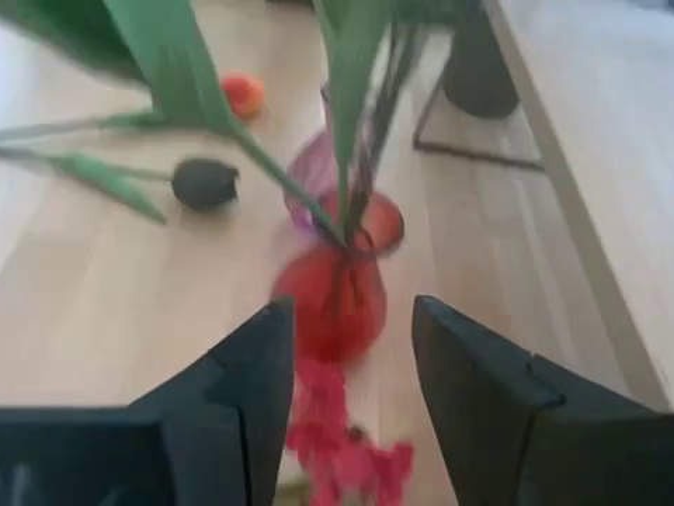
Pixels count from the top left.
range to the red vase at (337, 287) (cm): 23.2
lens-to-point (416, 415) distance (cm): 26.3
point (580, 411) range from camera (cm): 6.2
dist the red vase at (337, 287) to point (204, 203) (cm): 13.0
point (575, 314) distance from viewpoint (cm): 33.7
point (466, 260) → point (575, 314) length (cm): 8.3
point (277, 319) depth (from camera) (cm): 9.5
